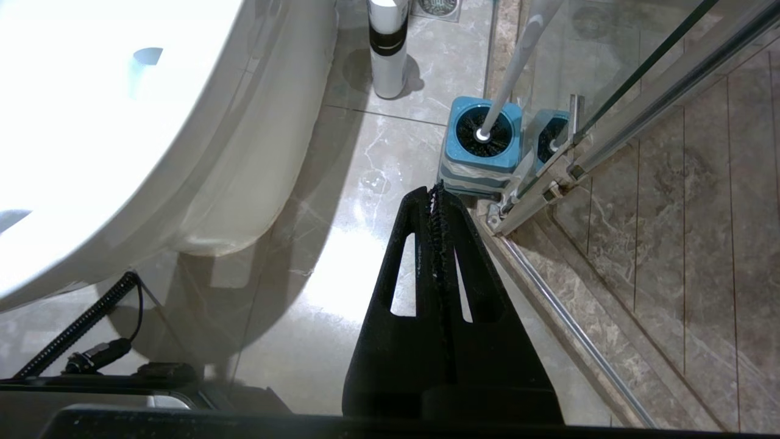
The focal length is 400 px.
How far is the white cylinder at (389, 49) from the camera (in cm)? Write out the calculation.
Real size ≈ 5.4 cm
Endpoints: (371, 49), (406, 49)
Size in pixels = 406 − 371 = 35 px
Distance = focal length × real size / size in pixels = 400 × 5.4 / 35 = 61.7 cm
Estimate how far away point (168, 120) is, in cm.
29.0
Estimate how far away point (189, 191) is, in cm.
35.9
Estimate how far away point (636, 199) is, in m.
0.637
